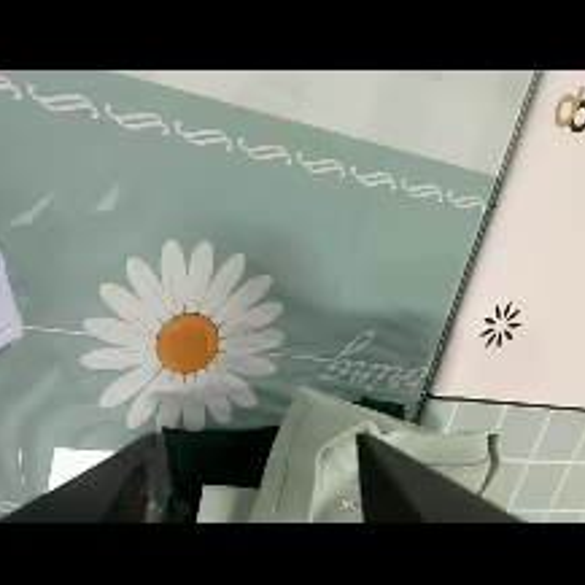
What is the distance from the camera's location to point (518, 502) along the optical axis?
0.542 meters

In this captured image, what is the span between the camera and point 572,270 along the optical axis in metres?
0.468

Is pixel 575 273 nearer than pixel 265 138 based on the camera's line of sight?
No

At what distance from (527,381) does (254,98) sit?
12.15 inches

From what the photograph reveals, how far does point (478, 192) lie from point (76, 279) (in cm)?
25.5

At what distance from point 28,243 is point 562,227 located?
1.153ft

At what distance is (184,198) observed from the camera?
0.332 metres

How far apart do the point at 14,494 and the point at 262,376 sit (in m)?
0.161

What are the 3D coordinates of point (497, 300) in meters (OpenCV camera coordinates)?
(0.144, 0.006, 0.447)

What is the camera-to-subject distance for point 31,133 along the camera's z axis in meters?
0.292

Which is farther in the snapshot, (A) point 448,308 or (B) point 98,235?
(A) point 448,308

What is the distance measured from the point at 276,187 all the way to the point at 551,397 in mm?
305

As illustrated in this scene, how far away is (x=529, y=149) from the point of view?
0.416 metres

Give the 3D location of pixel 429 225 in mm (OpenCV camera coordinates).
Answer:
(87, -42, 403)

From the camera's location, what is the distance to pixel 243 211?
0.348 meters

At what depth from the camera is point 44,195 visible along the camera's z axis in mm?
302

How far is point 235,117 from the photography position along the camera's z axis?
33.0cm

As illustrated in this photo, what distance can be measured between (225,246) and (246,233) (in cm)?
1.5

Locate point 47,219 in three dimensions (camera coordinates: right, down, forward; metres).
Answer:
(-0.123, -0.037, 0.306)

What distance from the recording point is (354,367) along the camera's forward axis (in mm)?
413
